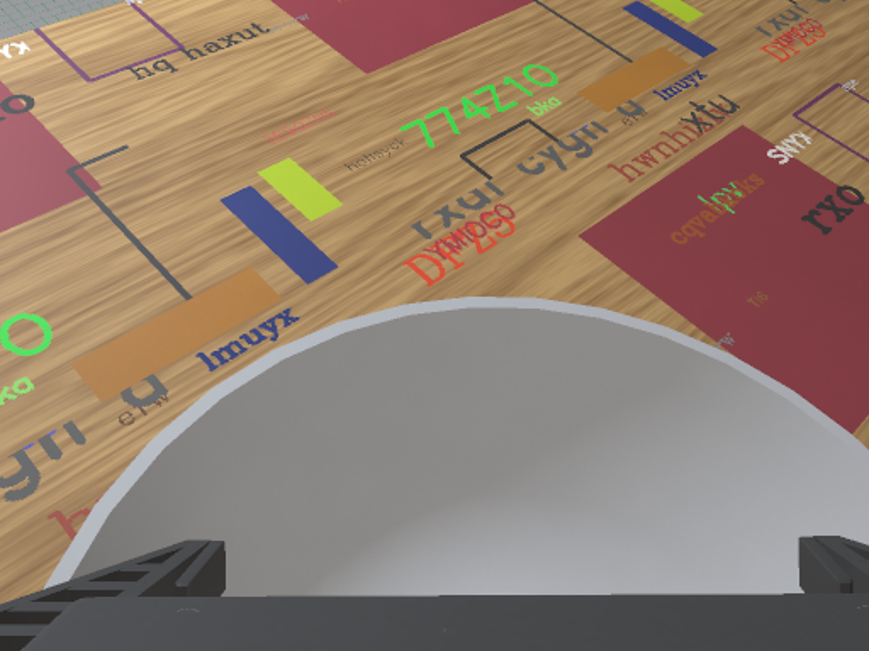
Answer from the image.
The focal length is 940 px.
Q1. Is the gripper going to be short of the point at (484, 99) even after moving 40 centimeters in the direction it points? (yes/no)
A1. no

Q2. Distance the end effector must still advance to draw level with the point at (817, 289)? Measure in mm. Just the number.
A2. 130

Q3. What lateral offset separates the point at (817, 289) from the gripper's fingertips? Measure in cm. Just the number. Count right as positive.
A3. +9

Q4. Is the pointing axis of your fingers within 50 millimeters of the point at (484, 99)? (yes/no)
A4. no

